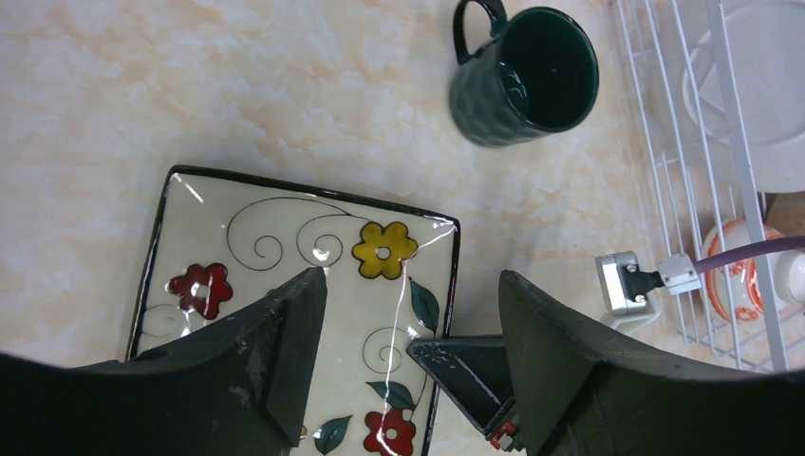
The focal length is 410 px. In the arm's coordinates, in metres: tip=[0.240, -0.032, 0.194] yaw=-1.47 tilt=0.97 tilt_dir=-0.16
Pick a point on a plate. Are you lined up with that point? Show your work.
Plate: at (247, 228)
Going straight down, the gripper lands at: (327, 263)
Gap right in the image: about -0.059 m
Gap up in the image: about 0.025 m
Image right, in the arm's axes = (cos(yaw), sin(yaw)) = (cos(-1.47), sin(-1.47)) = (0.101, -0.995)
Image up, in the arm's axes = (-sin(yaw), cos(yaw)) = (0.995, 0.101)
Move = gap right * image right + gap up * image up = -0.059 * (0.101, -0.995) + 0.025 * (0.995, 0.101) = (0.019, 0.061) m
New position = tip + move = (0.240, -0.032) + (0.019, 0.061) = (0.259, 0.029) m
Distance to move = sqrt(0.019^2 + 0.061^2) = 0.064 m
Lined up (within 0.02 m)? 0.064 >= 0.02, so no
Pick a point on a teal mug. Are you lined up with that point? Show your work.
Teal mug: at (524, 87)
Going straight down, the gripper lands at: (327, 263)
Gap right in the image: about 0.170 m
Gap up in the image: about 0.156 m
Image right, in the arm's axes = (cos(yaw), sin(yaw)) = (cos(-1.47), sin(-1.47)) = (0.101, -0.995)
Image up, in the arm's axes = (-sin(yaw), cos(yaw)) = (0.995, 0.101)
Move = gap right * image right + gap up * image up = 0.170 * (0.101, -0.995) + 0.156 * (0.995, 0.101) = (0.172, -0.153) m
New position = tip + move = (0.240, -0.032) + (0.172, -0.153) = (0.412, -0.185) m
Distance to move = sqrt(0.172^2 + (-0.153)^2) = 0.230 m
Lined up (within 0.02 m)? 0.230 >= 0.02, so no
